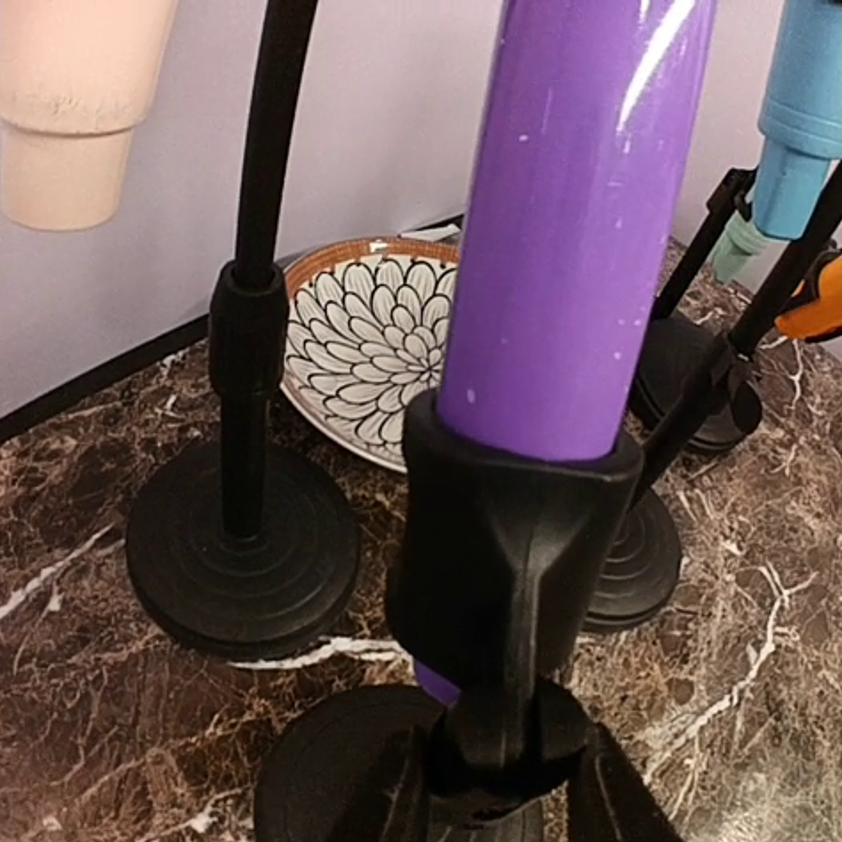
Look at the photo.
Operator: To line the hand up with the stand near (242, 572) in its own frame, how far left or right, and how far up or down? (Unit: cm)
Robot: 10.5 centimeters left and 6.5 centimeters down.
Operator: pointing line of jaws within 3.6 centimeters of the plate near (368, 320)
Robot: No.
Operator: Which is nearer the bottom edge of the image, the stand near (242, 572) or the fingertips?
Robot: The fingertips.
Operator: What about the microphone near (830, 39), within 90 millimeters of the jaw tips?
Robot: No.
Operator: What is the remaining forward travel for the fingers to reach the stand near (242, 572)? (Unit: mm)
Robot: 130 millimeters.
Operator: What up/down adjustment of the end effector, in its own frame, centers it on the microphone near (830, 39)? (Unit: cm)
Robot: 13.7 centimeters up.
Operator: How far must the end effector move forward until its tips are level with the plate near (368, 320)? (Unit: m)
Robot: 0.312 meters.
